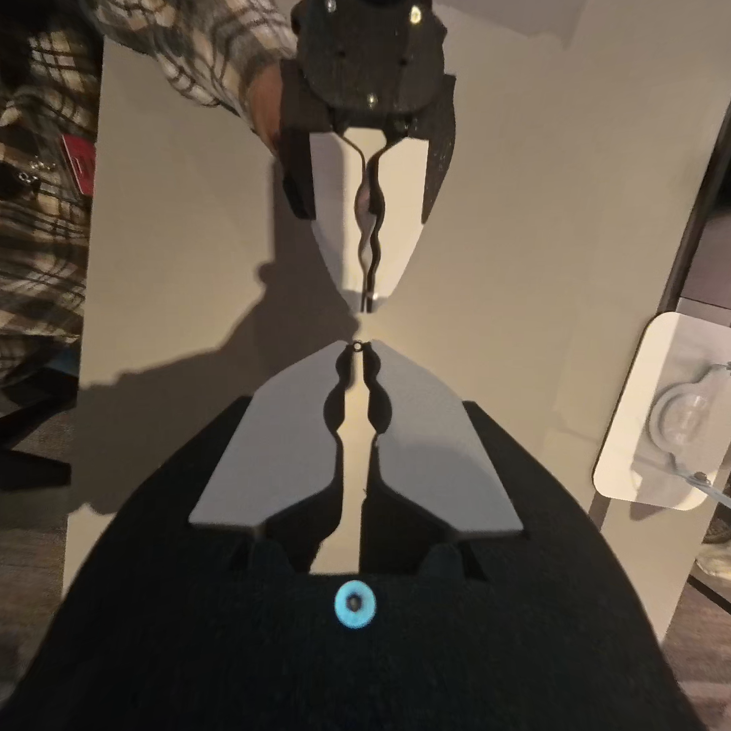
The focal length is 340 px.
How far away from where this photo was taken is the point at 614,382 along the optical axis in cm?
39.7

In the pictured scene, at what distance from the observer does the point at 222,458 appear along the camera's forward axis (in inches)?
2.97

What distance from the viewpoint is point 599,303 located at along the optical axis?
1.239 feet

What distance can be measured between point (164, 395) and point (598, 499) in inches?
20.06

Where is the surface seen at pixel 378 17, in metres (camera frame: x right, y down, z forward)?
(0.006, -0.164, 0.163)

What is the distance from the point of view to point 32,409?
51.2 centimetres

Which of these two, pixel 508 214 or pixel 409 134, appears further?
pixel 508 214

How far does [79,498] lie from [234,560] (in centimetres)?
39.5

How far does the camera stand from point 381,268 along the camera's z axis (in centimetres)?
18.9

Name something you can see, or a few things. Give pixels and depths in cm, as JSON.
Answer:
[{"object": "white rounded-corner base plate", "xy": [636, 407], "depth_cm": 40.2}]

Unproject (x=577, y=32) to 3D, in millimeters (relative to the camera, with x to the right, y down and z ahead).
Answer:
(197, -311, 327)

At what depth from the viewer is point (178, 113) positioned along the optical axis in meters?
0.29

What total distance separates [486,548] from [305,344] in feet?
0.97

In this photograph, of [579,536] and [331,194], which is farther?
[331,194]

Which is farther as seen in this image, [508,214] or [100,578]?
[508,214]

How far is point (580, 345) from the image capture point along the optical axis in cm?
38.3

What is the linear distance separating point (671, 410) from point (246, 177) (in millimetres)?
519

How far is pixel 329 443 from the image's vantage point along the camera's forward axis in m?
0.08
